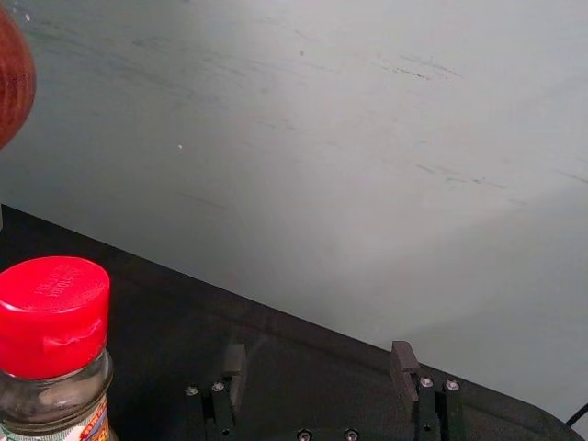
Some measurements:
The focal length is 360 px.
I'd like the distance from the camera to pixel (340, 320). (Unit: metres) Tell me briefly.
Pixel (340, 320) lies at roughly 0.728 m from the camera.
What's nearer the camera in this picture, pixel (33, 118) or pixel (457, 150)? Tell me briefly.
For pixel (33, 118) versus pixel (457, 150), closer to the camera is pixel (457, 150).
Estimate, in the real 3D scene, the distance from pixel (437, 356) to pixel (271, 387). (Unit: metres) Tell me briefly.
The vector from pixel (437, 356) to pixel (271, 387) has a length of 0.538 m.
